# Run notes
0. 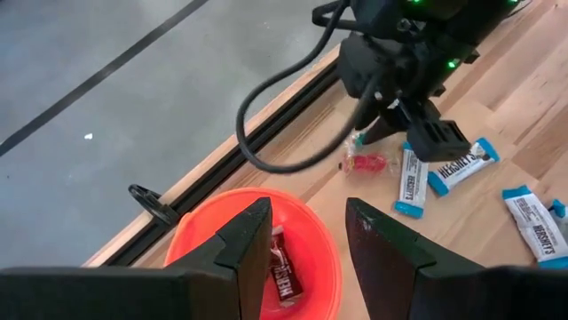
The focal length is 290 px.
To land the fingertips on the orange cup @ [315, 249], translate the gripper 0.6 inches to the right, 3.9 inches down and 4.3 inches forward.
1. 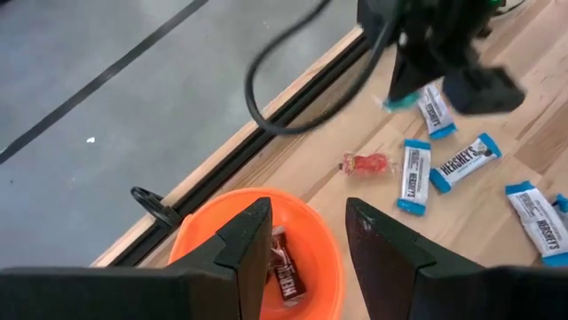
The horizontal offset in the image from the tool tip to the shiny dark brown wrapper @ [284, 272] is 0.5 inches to the left.
